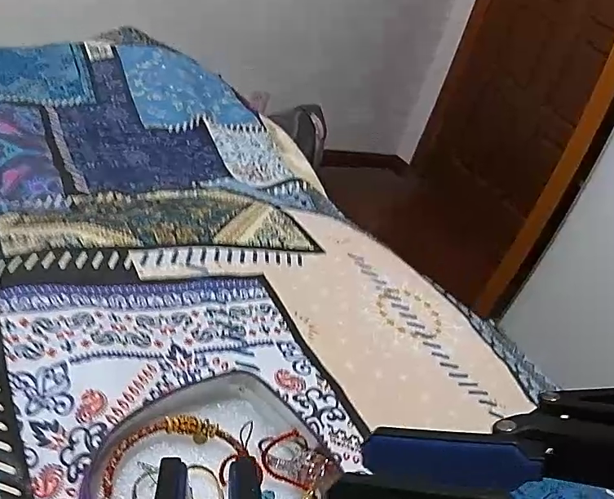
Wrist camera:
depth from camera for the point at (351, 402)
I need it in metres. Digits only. 0.265
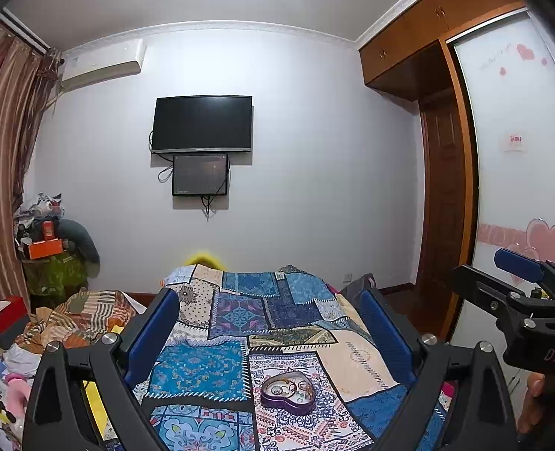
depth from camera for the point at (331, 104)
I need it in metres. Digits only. 1.736
